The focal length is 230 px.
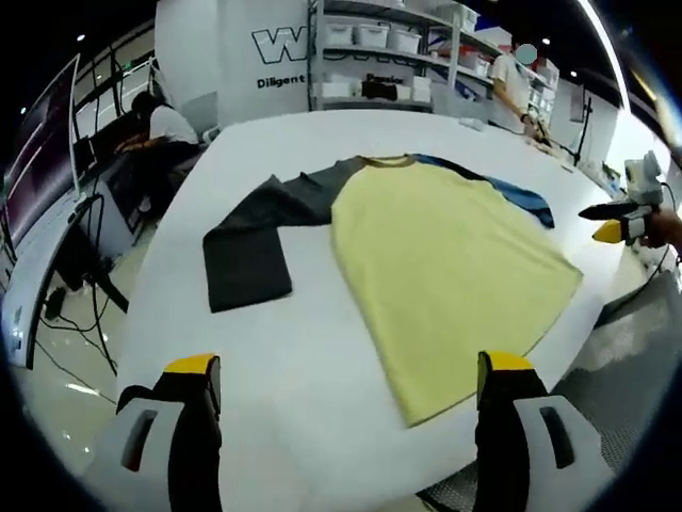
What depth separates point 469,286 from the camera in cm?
21.6

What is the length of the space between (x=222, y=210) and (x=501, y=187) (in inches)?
21.36

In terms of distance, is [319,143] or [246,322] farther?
[319,143]

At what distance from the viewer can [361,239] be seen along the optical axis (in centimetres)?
26.3

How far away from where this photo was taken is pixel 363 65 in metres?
1.97

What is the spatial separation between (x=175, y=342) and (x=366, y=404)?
7.22 inches

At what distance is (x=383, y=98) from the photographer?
1812mm

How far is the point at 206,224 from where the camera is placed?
288 mm

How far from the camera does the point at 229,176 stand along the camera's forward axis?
1.309 feet

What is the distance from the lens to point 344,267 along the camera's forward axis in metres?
0.23

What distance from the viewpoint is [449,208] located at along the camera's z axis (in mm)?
318

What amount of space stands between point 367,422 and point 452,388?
0.07 meters

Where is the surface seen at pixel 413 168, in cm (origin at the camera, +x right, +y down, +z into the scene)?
(13.5, -17.6, 41.4)

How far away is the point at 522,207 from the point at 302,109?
2530mm

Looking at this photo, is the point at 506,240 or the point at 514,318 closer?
the point at 514,318

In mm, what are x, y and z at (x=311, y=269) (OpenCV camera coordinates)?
(-36, 14, 233)

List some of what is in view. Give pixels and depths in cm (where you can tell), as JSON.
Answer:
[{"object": "seated person", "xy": [160, 133]}, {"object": "white table", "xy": [320, 352], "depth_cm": 17.1}]

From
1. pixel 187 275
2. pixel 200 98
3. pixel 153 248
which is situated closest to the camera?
pixel 187 275
